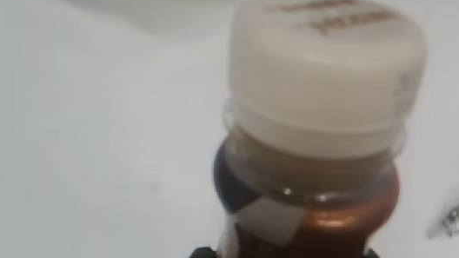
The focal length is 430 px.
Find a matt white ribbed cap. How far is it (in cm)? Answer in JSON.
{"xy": [326, 68], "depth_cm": 26.6}
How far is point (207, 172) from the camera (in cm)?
28.9
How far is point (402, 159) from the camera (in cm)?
28.8
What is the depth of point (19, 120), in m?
0.295
